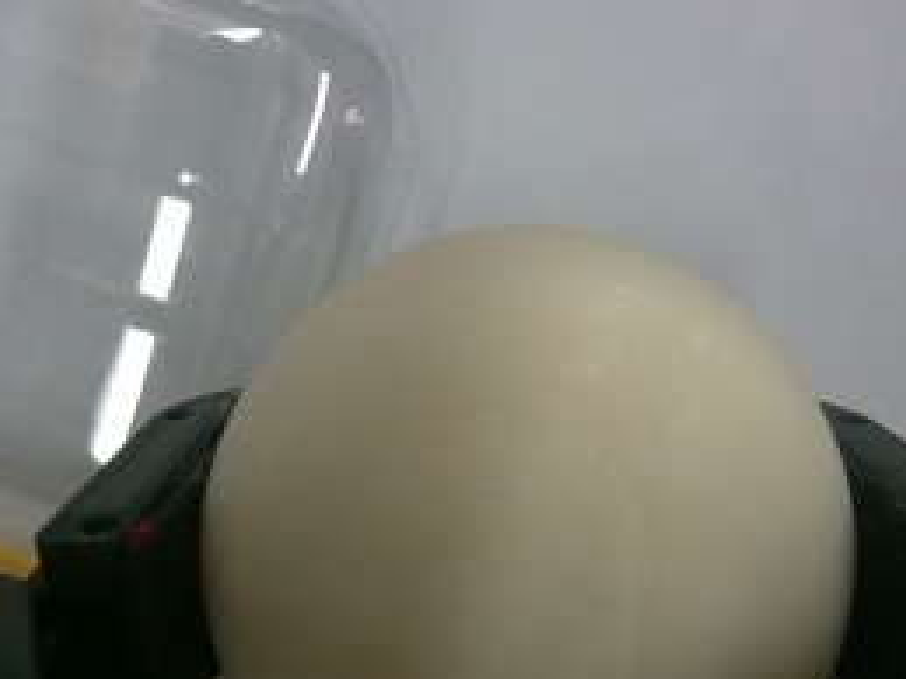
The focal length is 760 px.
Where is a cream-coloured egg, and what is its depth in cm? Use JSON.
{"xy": [529, 537], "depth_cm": 6.6}
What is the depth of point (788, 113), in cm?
13.1
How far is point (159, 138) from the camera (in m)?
0.14
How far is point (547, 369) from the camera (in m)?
0.07
